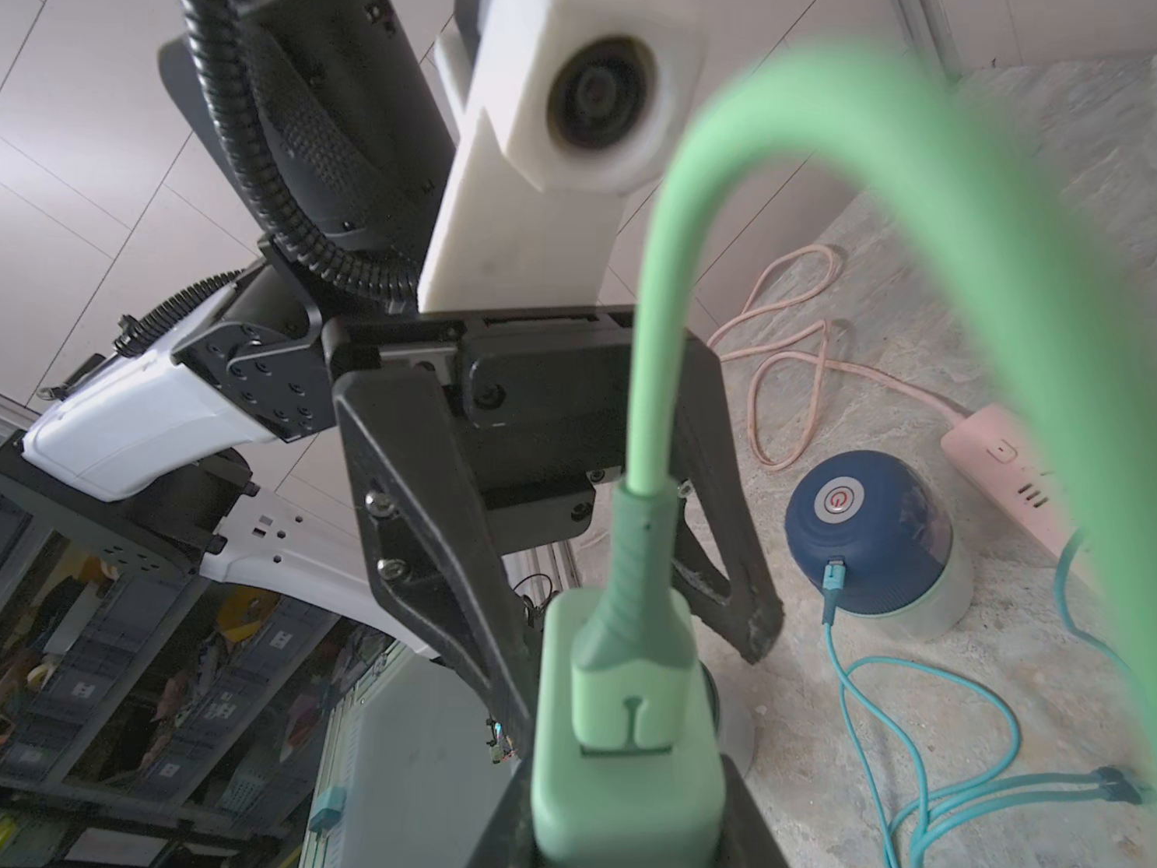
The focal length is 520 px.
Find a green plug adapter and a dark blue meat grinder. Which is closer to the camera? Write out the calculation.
Green plug adapter: pixel (628, 792), depth ≈ 7.4 cm
Dark blue meat grinder: pixel (869, 535), depth ≈ 29.1 cm
Depths: 7.4 < 29.1
Closer to the camera: green plug adapter
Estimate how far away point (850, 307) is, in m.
0.559
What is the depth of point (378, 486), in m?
0.142
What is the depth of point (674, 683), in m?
0.074
